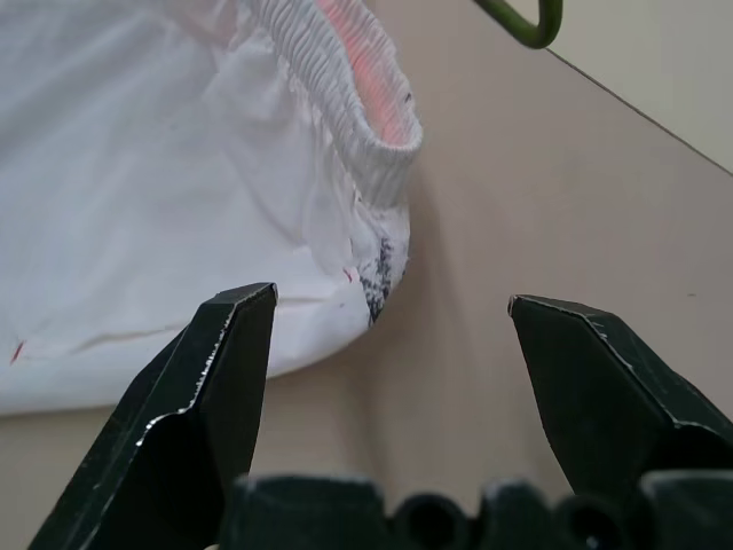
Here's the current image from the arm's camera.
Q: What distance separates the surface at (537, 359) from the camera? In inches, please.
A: I'd say 4 inches.
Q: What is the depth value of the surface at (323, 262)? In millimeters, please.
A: Maybe 161 millimeters.
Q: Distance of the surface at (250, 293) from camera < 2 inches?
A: no
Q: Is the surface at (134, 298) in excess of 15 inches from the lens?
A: no
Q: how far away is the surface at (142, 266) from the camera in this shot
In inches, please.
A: Roughly 7 inches.
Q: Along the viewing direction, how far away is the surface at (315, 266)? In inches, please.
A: 6 inches from the camera.
